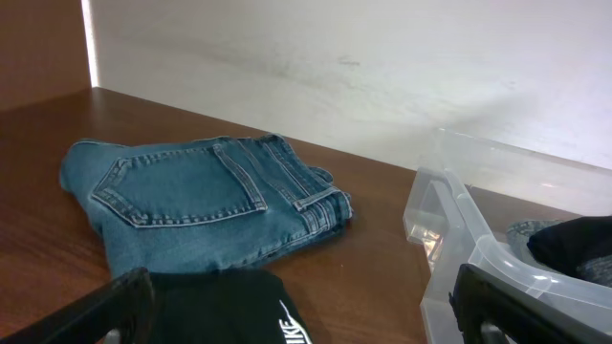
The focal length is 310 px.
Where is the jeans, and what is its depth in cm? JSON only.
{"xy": [203, 205], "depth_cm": 31.1}
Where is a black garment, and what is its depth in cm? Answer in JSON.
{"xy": [222, 307], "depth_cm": 24.3}
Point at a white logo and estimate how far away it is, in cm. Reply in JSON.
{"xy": [292, 324], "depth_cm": 24.1}
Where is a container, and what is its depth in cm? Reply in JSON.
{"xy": [485, 171], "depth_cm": 45.3}
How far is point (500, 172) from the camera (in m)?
0.467
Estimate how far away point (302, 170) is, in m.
0.428
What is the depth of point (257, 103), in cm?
62.4
